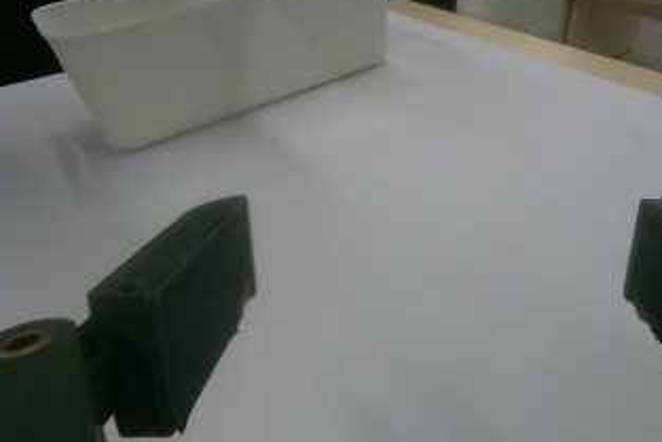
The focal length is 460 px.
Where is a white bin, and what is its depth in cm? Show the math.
Pixel: (212, 34)
Opposite edges: (70, 80), (385, 18)
Size in pixels = sqrt((385 - 70)**2 + (80 - 18)**2) = 321 px
True size ~ 25.8 cm
Distance = focal length * true size / size in pixels = 460 * 25.8 / 321 = 37.0 cm
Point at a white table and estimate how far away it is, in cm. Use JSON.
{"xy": [457, 197], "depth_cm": 29.5}
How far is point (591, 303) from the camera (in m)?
0.226
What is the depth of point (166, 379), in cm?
6.3
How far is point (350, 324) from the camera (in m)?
0.222
